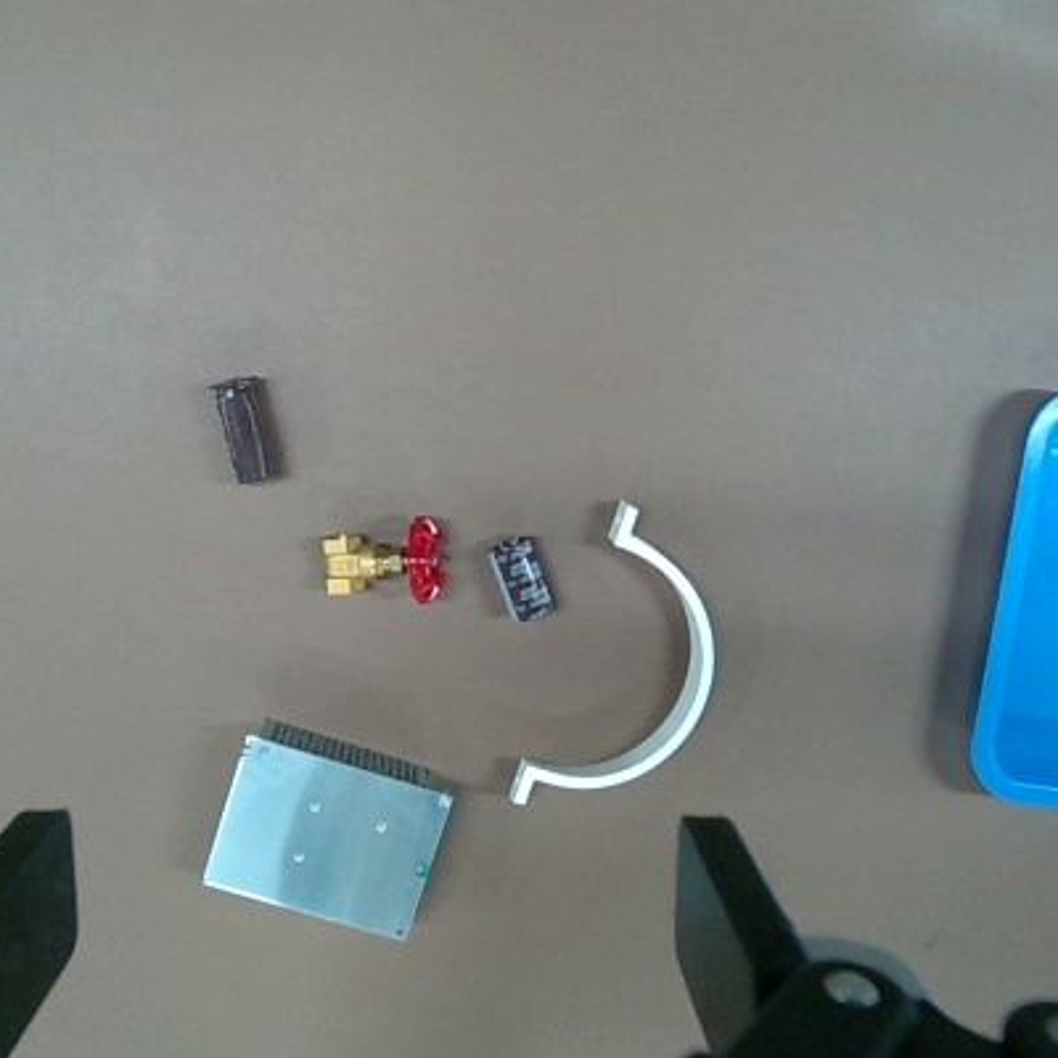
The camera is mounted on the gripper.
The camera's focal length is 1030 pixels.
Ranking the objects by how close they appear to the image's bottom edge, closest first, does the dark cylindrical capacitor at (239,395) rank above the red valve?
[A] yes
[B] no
B
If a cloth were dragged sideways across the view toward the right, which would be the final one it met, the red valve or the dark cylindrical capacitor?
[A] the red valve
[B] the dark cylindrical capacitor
A
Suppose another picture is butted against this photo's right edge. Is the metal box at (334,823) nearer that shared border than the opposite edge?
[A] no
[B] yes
A
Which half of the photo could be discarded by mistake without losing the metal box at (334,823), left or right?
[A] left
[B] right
B
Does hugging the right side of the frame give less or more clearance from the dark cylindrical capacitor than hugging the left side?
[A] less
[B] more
B
